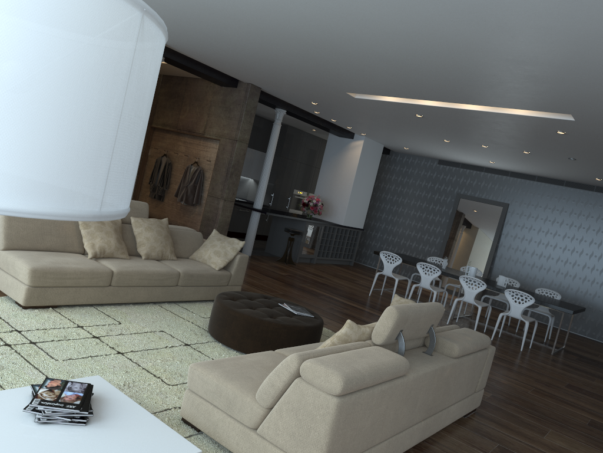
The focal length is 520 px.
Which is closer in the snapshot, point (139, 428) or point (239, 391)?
point (139, 428)

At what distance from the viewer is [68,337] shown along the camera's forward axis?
388 centimetres

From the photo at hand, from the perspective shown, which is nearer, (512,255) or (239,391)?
(239,391)

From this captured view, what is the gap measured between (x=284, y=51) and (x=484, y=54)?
2405mm

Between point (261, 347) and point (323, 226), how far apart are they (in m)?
7.07

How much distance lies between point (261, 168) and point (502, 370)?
8500 millimetres

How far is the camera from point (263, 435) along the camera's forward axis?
2666 mm

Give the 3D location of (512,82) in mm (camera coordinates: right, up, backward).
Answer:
(2053, 1404, -5093)

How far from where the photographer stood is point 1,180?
0.71 meters

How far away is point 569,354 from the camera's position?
820 centimetres

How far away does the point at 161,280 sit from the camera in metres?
5.24

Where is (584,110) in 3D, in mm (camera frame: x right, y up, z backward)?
(2953, 1208, -5451)

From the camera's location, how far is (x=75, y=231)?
5.04 metres

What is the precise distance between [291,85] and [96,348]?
5311mm

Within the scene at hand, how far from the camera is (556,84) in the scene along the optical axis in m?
4.82

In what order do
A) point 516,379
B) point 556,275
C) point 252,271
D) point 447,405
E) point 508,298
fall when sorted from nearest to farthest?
point 447,405
point 516,379
point 508,298
point 252,271
point 556,275

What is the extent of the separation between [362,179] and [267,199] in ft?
8.49

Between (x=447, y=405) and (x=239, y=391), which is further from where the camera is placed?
(x=447, y=405)

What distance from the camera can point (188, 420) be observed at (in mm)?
2994

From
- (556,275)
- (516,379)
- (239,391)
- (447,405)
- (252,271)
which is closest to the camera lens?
(239,391)

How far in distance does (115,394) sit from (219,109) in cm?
685

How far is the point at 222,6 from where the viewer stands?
4.96 meters

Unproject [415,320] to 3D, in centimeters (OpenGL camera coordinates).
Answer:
(73, -60, -335)
